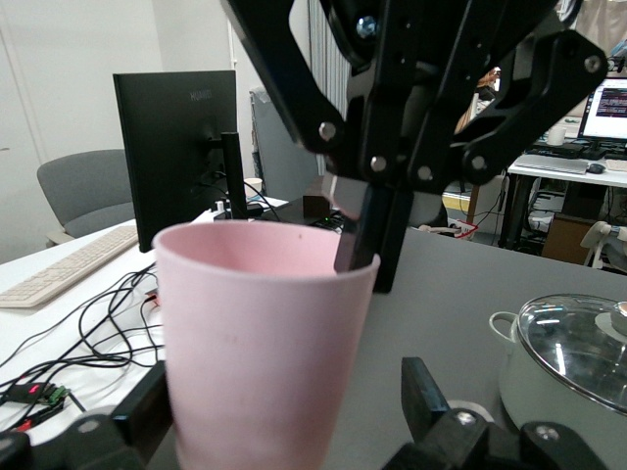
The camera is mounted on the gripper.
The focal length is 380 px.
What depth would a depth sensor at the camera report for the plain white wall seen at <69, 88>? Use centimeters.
196.3 cm

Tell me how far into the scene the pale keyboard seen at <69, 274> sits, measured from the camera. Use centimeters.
90.7 cm

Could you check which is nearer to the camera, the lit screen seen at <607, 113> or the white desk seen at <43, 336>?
the white desk

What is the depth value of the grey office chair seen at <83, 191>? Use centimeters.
162.4 cm

